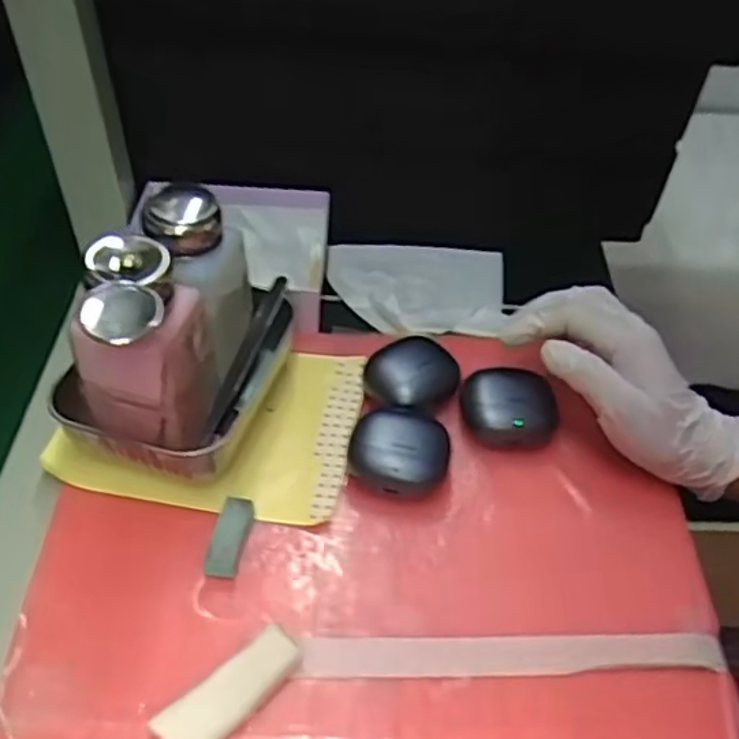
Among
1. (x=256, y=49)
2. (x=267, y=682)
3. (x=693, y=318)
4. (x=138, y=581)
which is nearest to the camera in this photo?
(x=267, y=682)

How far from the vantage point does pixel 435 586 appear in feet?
1.31

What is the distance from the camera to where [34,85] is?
0.46 meters

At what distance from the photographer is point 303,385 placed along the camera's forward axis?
0.48 metres

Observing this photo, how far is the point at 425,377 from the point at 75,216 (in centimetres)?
26.4

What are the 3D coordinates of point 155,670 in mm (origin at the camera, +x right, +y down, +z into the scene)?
(-100, 140, 367)

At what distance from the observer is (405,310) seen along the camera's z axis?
20.82 inches

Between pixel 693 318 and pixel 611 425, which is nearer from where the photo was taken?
pixel 611 425

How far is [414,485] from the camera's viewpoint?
1.385 feet

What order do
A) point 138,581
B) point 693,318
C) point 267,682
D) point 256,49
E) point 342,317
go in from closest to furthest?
point 267,682, point 138,581, point 256,49, point 342,317, point 693,318

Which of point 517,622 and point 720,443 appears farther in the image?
point 720,443

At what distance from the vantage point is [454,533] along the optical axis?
42.2 centimetres

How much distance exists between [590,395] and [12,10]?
372 millimetres

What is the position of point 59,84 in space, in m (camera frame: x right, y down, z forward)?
(-0.176, -0.162, 0.454)

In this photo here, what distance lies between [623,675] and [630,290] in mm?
674

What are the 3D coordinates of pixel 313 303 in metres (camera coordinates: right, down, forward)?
(-0.035, -0.041, 0.498)

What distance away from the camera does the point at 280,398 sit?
1.567 feet

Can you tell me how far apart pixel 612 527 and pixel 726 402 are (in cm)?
84.2

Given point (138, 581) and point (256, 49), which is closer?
point (138, 581)

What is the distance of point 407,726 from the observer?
1.156ft

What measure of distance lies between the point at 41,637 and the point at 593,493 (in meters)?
0.30

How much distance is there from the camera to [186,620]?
38.5 centimetres

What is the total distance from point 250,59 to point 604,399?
11.02 inches
